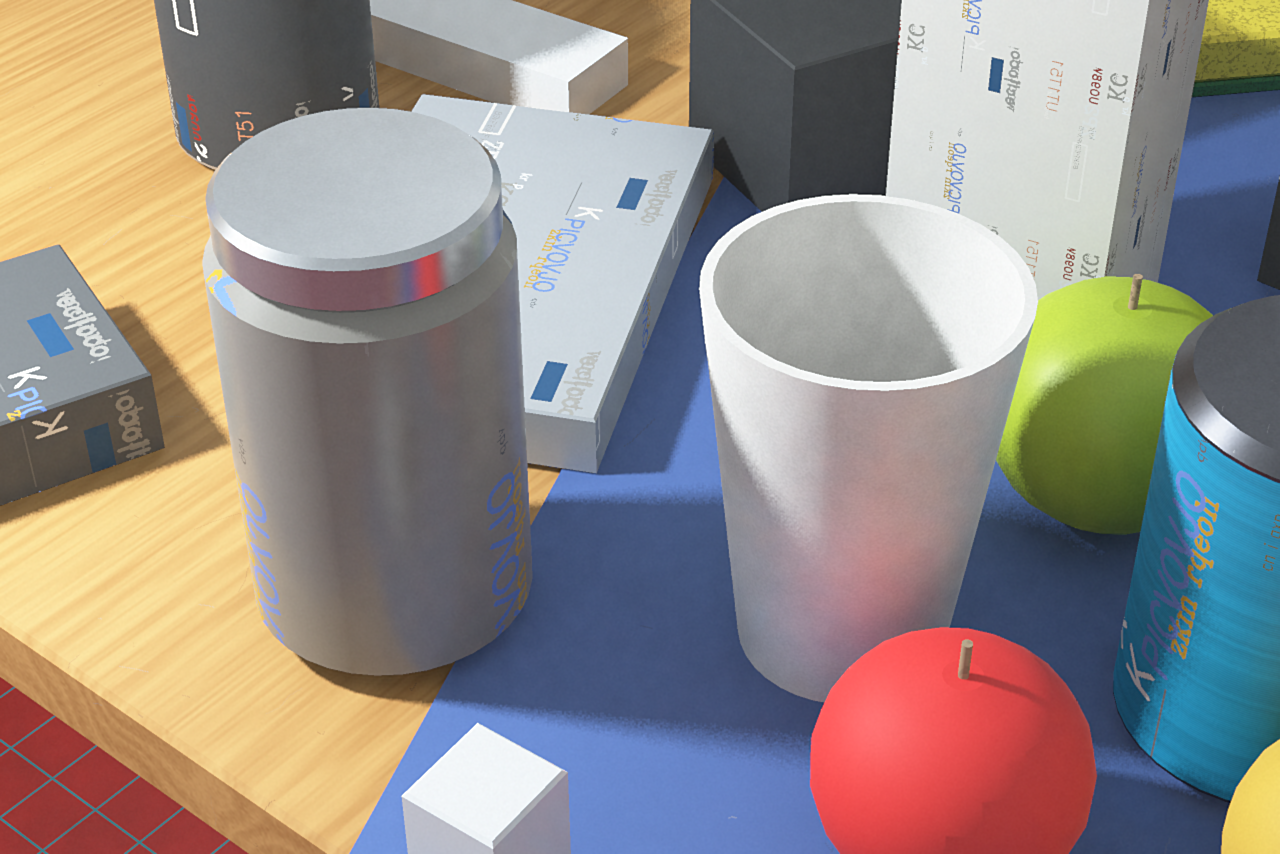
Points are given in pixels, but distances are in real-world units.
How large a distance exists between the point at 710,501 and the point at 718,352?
126mm

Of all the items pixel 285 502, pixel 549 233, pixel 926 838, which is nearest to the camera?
pixel 926 838

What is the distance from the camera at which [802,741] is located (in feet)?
1.810

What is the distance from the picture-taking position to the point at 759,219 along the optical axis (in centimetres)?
53.4

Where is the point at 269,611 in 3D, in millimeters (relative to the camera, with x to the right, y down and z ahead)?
(-98, 49, 568)

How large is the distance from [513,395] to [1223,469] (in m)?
0.173

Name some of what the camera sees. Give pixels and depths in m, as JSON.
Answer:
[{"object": "cup", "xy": [849, 457], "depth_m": 0.497}, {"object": "jar", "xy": [373, 386], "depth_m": 0.502}]

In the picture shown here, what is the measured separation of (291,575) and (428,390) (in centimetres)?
7.3

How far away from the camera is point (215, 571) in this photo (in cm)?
60.5

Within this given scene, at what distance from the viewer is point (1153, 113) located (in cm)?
61.7

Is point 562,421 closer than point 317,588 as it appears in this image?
No

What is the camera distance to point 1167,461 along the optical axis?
0.500 meters

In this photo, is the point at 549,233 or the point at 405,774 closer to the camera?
the point at 405,774

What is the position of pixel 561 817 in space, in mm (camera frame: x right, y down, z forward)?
(-18, 90, 496)

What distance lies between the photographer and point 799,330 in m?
0.558

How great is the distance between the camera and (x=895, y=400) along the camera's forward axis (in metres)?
0.483

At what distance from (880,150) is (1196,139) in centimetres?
13.0

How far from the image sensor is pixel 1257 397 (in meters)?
0.484
